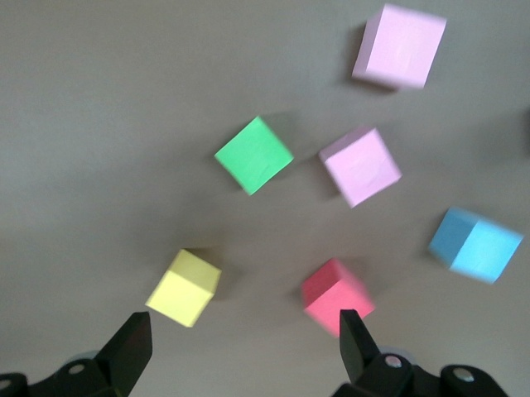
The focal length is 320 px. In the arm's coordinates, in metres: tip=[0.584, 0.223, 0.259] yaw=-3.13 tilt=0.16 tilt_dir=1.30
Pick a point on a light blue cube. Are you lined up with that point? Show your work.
Light blue cube: pixel (475, 245)
Where the gripper would land: (265, 190)
Error right in the image ≈ 0.246 m
Error up in the image ≈ -0.052 m
Image right, in the arm's axes = (cos(yaw), sin(yaw)) = (cos(-3.13), sin(-3.13)) = (-1.000, -0.012)
Image up, in the arm's axes = (-sin(yaw), cos(yaw)) = (0.012, -1.000)
Move = error right * image right + error up * image up = 0.246 * (-1.000, -0.012) + (-0.052) * (0.012, -1.000) = (-0.247, 0.049) m
New position = tip + move = (0.584, 0.223) + (-0.247, 0.049) = (0.337, 0.272) m
Distance to move = sqrt((-0.247)^2 + 0.049^2) = 0.252 m
Lined up (within 0.02 m)? 0.252 >= 0.02, so no
